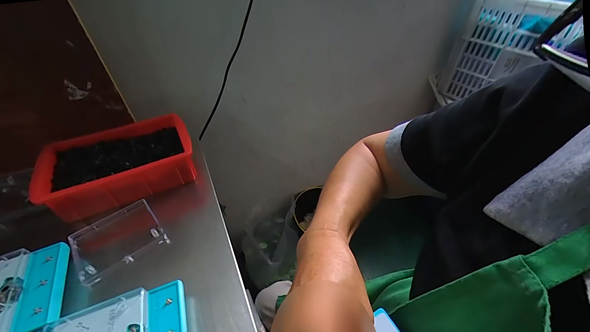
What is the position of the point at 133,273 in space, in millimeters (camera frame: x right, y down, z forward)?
(-197, 131, 312)

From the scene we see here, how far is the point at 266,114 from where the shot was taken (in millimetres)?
698

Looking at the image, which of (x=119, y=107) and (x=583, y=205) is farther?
(x=119, y=107)

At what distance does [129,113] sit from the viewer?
42.7cm

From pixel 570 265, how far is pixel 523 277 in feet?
0.07

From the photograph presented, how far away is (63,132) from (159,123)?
13.6cm

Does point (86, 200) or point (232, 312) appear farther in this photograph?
point (86, 200)

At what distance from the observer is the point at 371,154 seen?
1.085ft

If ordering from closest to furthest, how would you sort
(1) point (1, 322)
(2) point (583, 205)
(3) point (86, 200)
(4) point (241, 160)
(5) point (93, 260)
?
1. (2) point (583, 205)
2. (1) point (1, 322)
3. (3) point (86, 200)
4. (5) point (93, 260)
5. (4) point (241, 160)

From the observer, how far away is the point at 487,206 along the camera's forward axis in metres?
0.19

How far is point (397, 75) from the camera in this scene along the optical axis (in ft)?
3.29

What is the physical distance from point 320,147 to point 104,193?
0.73 meters

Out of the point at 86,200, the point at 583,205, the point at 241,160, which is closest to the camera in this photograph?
the point at 583,205

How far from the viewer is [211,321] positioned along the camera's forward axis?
0.27 m

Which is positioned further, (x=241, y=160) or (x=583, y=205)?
(x=241, y=160)

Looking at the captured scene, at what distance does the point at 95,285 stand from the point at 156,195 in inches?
5.33

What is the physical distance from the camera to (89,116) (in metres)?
0.40

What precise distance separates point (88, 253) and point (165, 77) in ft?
1.12

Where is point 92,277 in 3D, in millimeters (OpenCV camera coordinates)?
(-241, 133, 305)

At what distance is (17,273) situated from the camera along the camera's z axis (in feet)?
0.91

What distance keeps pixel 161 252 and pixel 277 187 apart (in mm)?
611

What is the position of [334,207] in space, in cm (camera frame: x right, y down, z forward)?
(3.9, 4.0, 25.2)

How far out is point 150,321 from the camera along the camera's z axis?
0.24 metres
